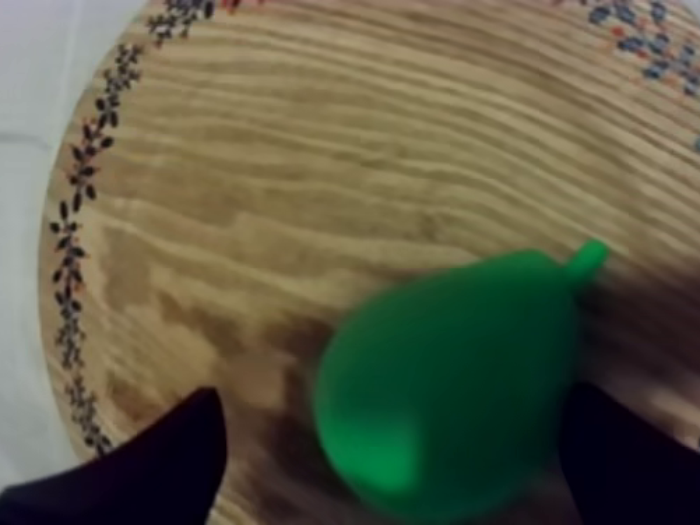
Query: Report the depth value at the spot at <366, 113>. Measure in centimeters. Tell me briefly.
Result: The spot at <366, 113> sits 19.0 centimeters from the camera.
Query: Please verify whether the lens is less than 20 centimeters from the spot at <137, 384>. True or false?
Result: false
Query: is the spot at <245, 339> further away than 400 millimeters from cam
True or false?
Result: false
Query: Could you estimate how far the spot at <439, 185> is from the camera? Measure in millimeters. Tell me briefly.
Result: The spot at <439, 185> has a depth from the camera of 182 millimeters.
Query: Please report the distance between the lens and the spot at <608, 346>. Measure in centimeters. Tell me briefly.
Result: Along the camera's viewing axis, the spot at <608, 346> is 16.2 centimeters out.
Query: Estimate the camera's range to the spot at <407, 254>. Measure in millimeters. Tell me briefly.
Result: From the viewpoint of this photo, the spot at <407, 254> is 189 millimeters away.
